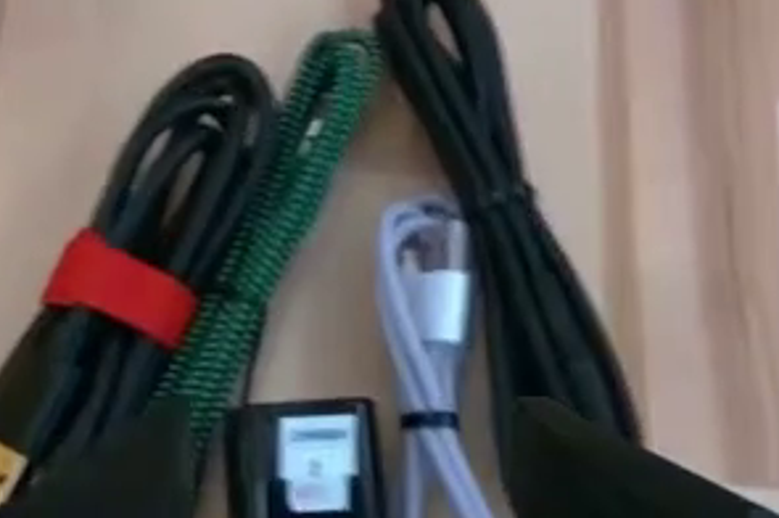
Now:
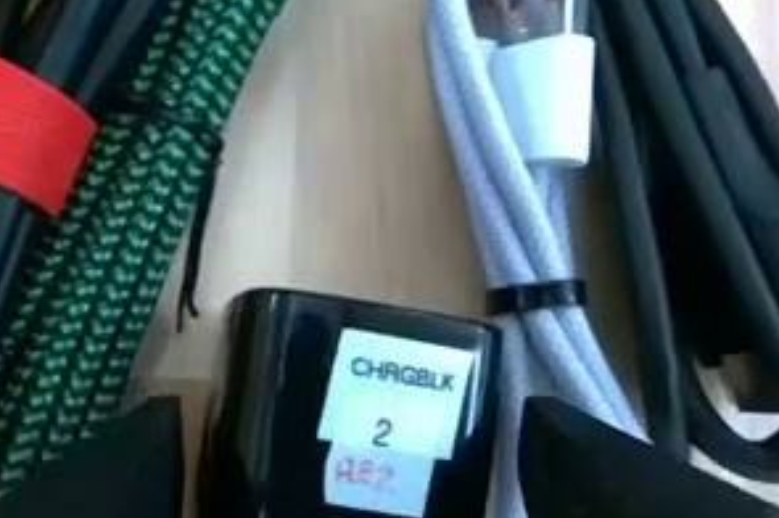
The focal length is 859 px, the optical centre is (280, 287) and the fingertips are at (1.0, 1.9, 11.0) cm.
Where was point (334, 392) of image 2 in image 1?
[284, 451]
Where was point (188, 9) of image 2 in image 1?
[249, 237]
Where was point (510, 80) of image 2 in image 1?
[419, 293]
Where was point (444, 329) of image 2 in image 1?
[339, 405]
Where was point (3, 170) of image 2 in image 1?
[146, 324]
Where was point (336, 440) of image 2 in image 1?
[290, 477]
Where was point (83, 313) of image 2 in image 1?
[187, 404]
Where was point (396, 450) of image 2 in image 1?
[324, 477]
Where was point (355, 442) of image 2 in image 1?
[301, 476]
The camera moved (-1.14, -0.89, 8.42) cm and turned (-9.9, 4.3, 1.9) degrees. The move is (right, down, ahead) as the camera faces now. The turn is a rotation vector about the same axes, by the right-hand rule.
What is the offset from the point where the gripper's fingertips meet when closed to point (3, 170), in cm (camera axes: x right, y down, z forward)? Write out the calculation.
Match in image 1: (146, 324)
Lens distortion: small
Without the rotation = (146, 324) rotated by (9.9, -4.3, -1.9) degrees = (77, 180)
Parallax in x = 77 − 3 = 74 px
Pixels from centre = 77 − 280 = -203 px
Depth = (focal length × move right − pixels from centre × move ahead) / parallax = (859 × (-1.14) − (-203) × 8.42) / 74 = (-979.26 − (-1709.26)) / 74 = 730 / 74 = 9.9 cm
Right of the camera = (x − centre x) × depth / focal length = (3 − 280) × 9.9 / 859 = -3.2 cm
Down from the camera = (y − centre y) × depth / focal length = (170 − 287) × 9.9 / 859 = -1.3 cm
Offset = (right, down, depth) − fingertips = (-3.2, -1.3, 9.9) − (1.0, 1.9, 11.0) = (-4.2, -3.2, -1.1) cm
Between the fingers? no
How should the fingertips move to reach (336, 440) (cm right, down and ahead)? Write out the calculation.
Match in image 1: (290, 477)
Lens distortion: small
Without the rotation = (290, 477) rotated by (9.9, -4.3, -1.9) degrees = (230, 326)
Parallax in y = 326 − 440 = -114 px
Pixels from centre = 326 − 287 = 39 px
Depth = (focal length × move down − pixels from centre × move ahead) / parallax = (859 × (-0.89) − 39 × 8.42) / (-114) = (-764.51 − 328.38) / (-114) = -1092.89 / (-114) = 9.6 cm
Right of the camera = (x − centre x) × depth / focal length = (336 − 280) × 9.6 / 859 = 0.6 cm
Down from the camera = (y − centre y) × depth / focal length = (440 − 287) × 9.6 / 859 = 1.7 cm
Offset = (right, down, depth) − fingertips = (0.6, 1.7, 9.6) − (1.0, 1.9, 11.0) = (-0.4, -0.2, -1.4) cm
Between the fingers? yes
